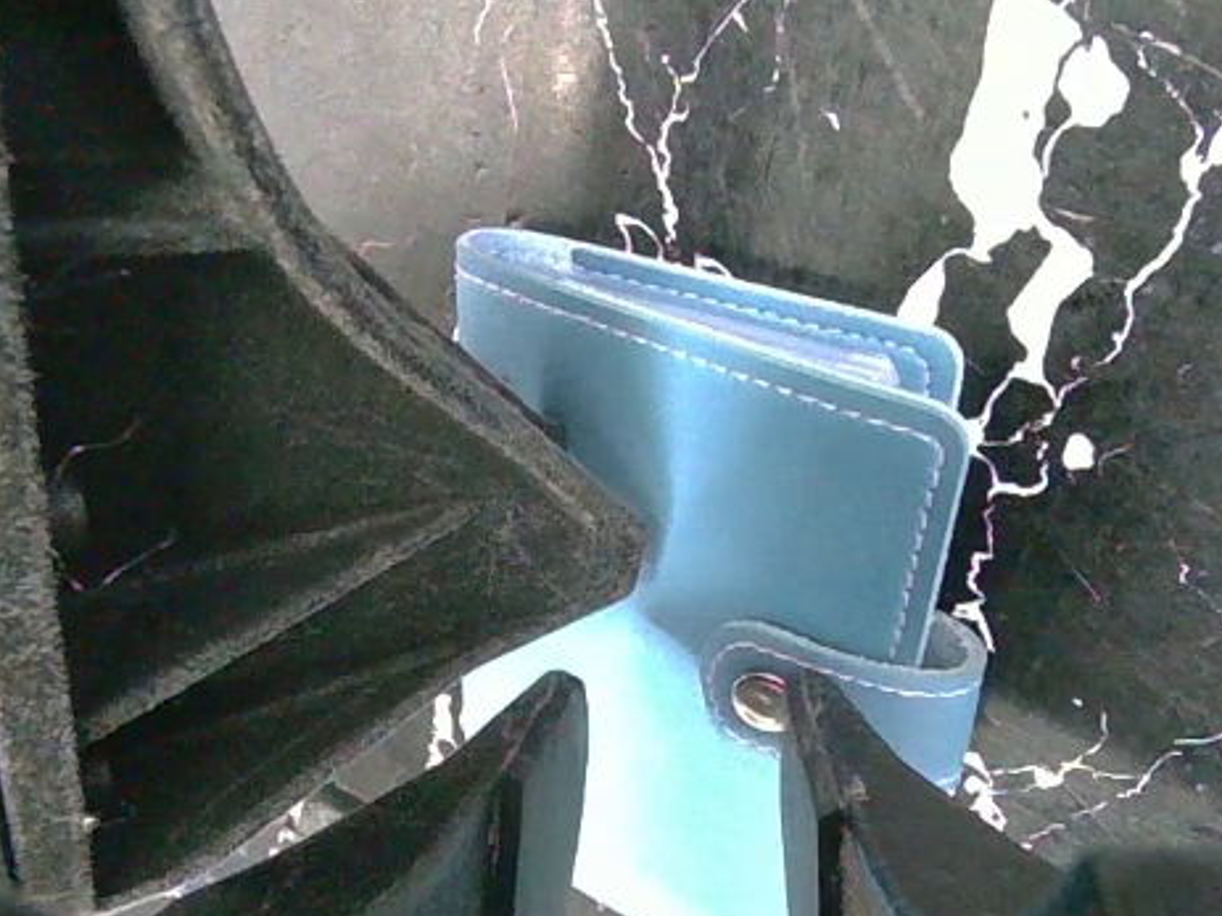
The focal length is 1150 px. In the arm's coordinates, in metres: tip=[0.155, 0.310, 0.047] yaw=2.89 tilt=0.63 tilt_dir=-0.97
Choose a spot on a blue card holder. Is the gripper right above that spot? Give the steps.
Blue card holder: at (753, 405)
Where the gripper would land: (711, 661)
Offset right in the picture ≈ 0.005 m
Offset up in the picture ≈ 0.036 m
Picture right, in the arm's axes = (cos(yaw), sin(yaw)) = (cos(2.89), sin(2.89)) = (-0.969, 0.249)
Picture up, in the arm's axes = (-sin(yaw), cos(yaw)) = (-0.249, -0.969)
Move = offset right × picture right + offset up × picture up = 0.005 × (-0.969, 0.249) + 0.036 × (-0.249, -0.969) = (-0.014, -0.034) m
Target = tip + move = (0.155, 0.310) + (-0.014, -0.034) = (0.141, 0.276) m
Distance to move = √((-0.014)² + (-0.034)²) = 0.037 m
Lined up (within 0.02 m)? 0.037 ≥ 0.02, so no
